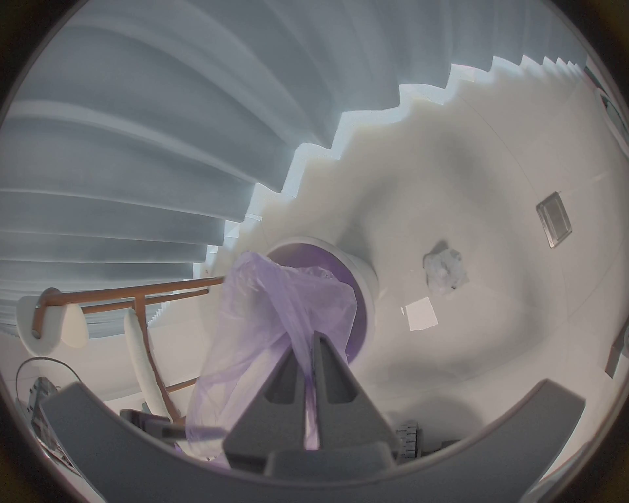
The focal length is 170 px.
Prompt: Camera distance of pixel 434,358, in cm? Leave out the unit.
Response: 33.1

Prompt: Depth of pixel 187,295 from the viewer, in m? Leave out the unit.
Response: 0.734

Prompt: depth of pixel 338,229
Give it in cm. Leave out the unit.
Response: 47.0

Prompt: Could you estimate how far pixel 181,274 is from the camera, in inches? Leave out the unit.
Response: 31.2

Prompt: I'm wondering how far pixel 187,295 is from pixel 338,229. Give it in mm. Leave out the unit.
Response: 812

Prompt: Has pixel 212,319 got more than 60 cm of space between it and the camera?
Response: Yes.

